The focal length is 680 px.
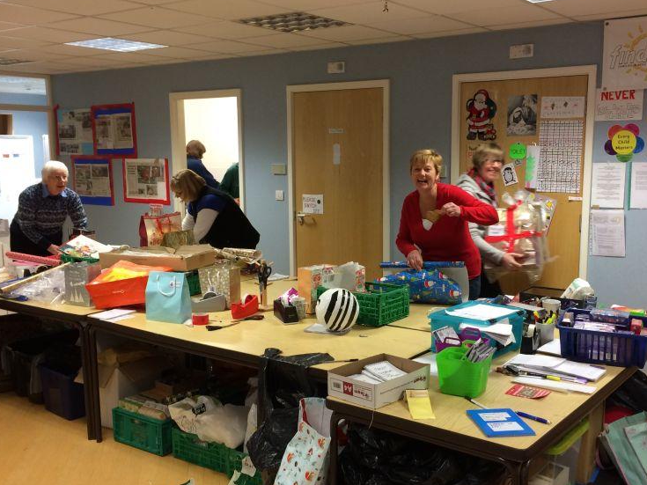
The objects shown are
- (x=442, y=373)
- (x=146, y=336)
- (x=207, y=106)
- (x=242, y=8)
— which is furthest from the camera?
(x=207, y=106)

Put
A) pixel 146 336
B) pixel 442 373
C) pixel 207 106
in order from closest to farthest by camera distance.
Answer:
pixel 442 373 → pixel 146 336 → pixel 207 106

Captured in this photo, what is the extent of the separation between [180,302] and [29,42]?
3467mm

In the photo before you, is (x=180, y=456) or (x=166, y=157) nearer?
(x=180, y=456)

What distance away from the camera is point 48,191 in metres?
5.39

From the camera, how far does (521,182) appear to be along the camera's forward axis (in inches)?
192

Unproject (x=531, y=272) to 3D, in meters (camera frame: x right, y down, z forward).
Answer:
(1.36, 0.20, 4.39)

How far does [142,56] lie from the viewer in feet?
21.2

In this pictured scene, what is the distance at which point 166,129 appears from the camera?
23.5 feet

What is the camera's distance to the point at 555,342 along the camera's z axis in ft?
9.18

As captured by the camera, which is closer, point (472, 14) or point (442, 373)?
point (442, 373)

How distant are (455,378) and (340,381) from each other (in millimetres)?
385

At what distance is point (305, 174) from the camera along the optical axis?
242 inches

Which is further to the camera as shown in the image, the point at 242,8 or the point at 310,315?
the point at 242,8

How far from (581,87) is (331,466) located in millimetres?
3411

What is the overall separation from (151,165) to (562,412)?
6.02 m

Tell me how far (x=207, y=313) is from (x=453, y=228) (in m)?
1.40

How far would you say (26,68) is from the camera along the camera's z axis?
7537 mm

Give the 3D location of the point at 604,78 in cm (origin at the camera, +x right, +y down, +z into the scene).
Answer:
(185, -108, 443)

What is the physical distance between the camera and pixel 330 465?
2223 millimetres

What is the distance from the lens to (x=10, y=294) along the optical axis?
389 cm

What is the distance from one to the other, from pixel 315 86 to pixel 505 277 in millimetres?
2385

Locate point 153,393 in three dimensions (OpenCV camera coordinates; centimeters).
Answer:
(-91, 81, 367)
